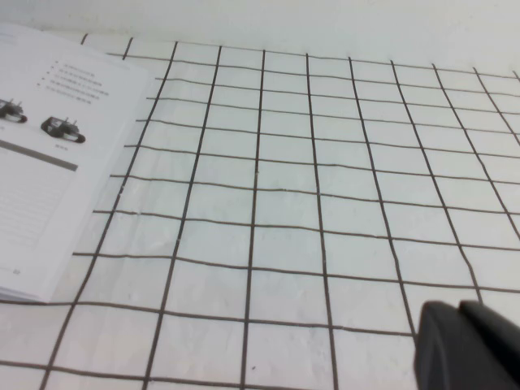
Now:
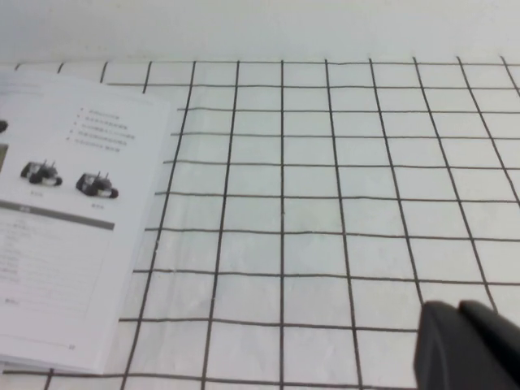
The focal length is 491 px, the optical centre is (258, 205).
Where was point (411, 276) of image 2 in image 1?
[384, 234]
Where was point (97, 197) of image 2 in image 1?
[62, 139]
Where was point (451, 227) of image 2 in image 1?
[424, 197]
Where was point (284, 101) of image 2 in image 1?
[264, 82]
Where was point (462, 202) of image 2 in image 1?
[436, 177]
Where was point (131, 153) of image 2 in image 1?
[103, 109]
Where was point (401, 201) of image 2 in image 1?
[376, 171]
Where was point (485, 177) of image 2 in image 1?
[458, 159]
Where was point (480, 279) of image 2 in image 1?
[454, 241]
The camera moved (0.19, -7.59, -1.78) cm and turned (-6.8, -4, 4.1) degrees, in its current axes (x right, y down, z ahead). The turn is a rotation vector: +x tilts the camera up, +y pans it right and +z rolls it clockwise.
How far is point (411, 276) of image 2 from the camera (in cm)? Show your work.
Match in image 1: (384, 234)
Lens distortion: small
With the camera's turn undone = (384, 234) rotated by (6.8, 4, -4.1) degrees = (421, 165)
Shift in y = 165 − 276 = -111 px
Pixels from centre = 165 − 205 = -40 px
Depth = (focal length × move down − pixels from centre × move ahead) / shift = (491 × (-7.59) − (-40) × (-1.78)) / (-111) = (-3726.69 − 71.2) / (-111) = -3797.89 / (-111) = 34.2 cm
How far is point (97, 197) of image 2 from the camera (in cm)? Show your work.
Match in image 1: (62, 139)
Lens distortion: small
With the camera's turn undone = (62, 139) rotated by (6.8, 4, -4.1) degrees = (91, 94)
Shift in y = 94 − 197 = -103 px
Pixels from centre = 94 − 205 = -111 px
Depth = (focal length × move down − pixels from centre × move ahead) / shift = (491 × (-7.59) − (-111) × (-1.78)) / (-103) = (-3726.69 − 197.58) / (-103) = -3924.27 / (-103) = 38.1 cm
